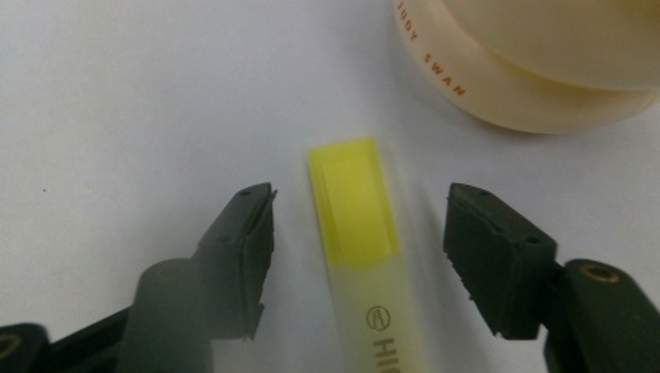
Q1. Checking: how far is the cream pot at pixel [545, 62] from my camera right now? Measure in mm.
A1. About 83 mm from the camera.

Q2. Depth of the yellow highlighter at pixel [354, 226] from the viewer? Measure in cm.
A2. 10.7 cm.

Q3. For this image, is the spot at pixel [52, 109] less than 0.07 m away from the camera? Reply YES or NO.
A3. NO

